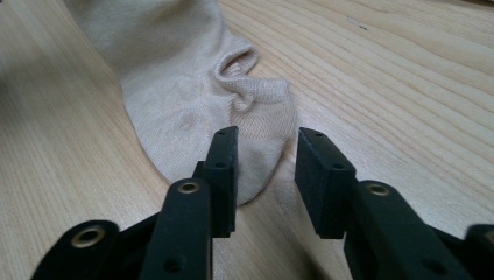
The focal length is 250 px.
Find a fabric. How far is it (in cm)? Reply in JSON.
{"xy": [181, 62], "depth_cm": 15.7}
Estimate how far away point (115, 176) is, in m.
0.124
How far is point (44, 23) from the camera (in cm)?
21.5
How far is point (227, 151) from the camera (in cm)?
7.8
